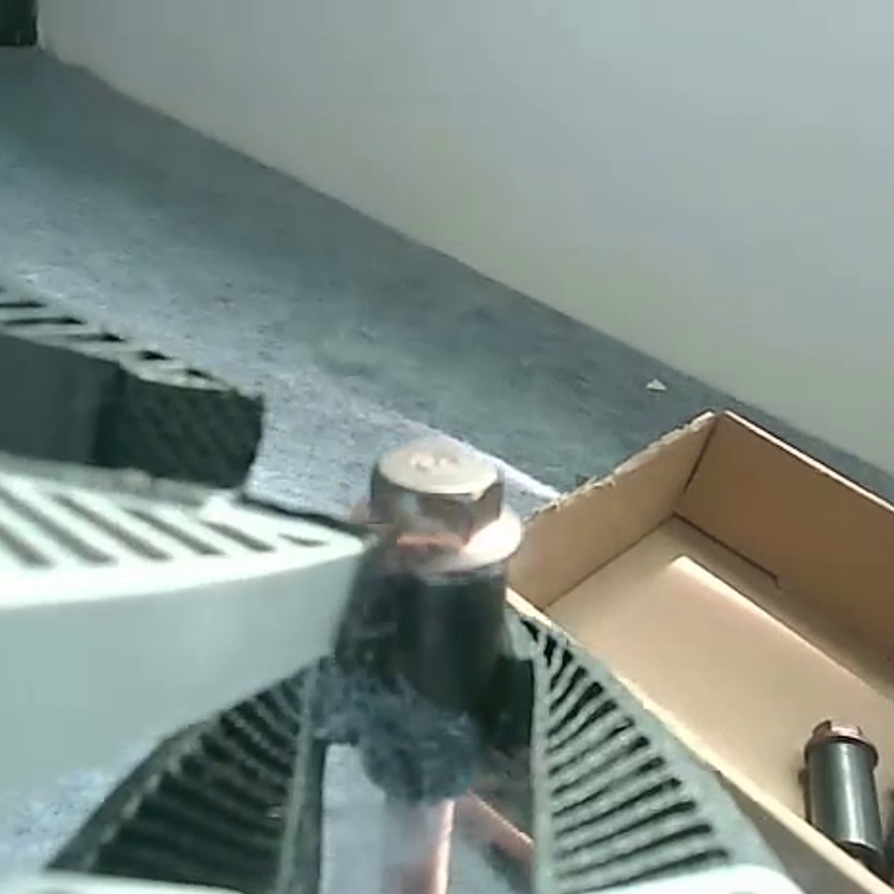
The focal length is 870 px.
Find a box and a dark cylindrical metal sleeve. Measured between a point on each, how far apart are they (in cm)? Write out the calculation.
Box: at (760, 596), depth ≈ 33.0 cm
Dark cylindrical metal sleeve: at (841, 760), depth ≈ 25.2 cm
Gap across the image ≈ 3.5 cm
Depth gap = 33.0 − 25.2 = 7.8 cm
Total distance = √(gap across the image² + depth gap²) = √(3.5² + 7.8²) = 8.5 cm
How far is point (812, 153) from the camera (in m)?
0.40
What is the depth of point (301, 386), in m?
0.38
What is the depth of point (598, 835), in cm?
8.4
